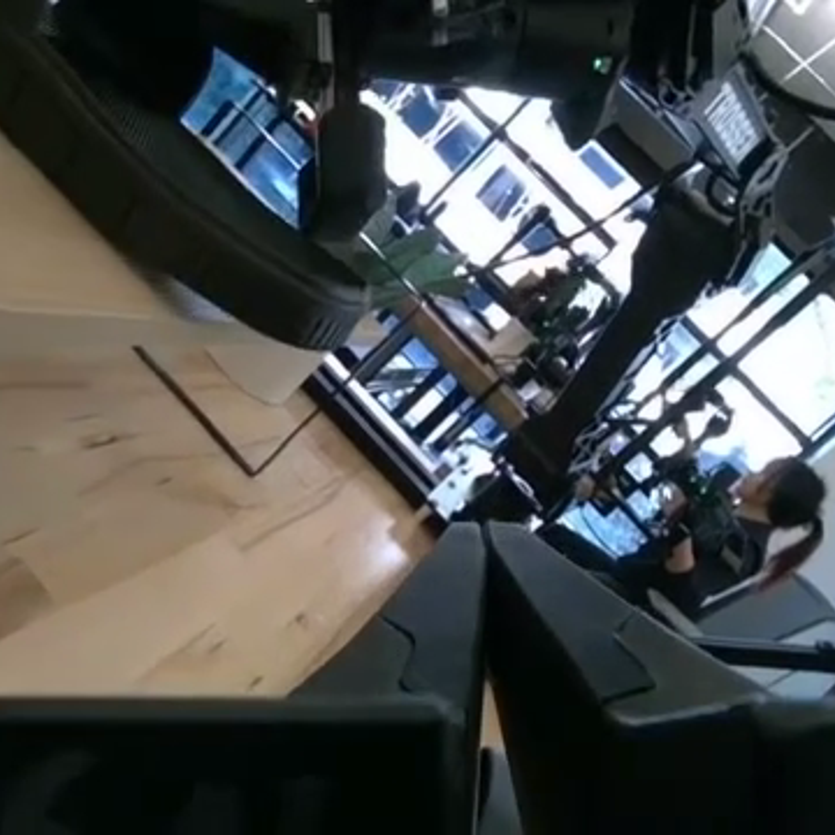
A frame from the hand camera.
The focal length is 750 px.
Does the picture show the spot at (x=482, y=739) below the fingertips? Yes.
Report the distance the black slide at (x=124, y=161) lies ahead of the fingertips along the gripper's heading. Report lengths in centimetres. 14.0 centimetres.
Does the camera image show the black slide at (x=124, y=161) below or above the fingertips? The black slide at (x=124, y=161) appears above the fingertips in the camera image.
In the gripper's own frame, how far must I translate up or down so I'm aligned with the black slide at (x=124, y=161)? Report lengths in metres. The TCP, moving up or down in the end effector's frame to center on the black slide at (x=124, y=161), needs to go 0.053 metres up.
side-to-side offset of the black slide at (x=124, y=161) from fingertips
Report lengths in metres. Roughly 0.100 metres to the left for the black slide at (x=124, y=161).
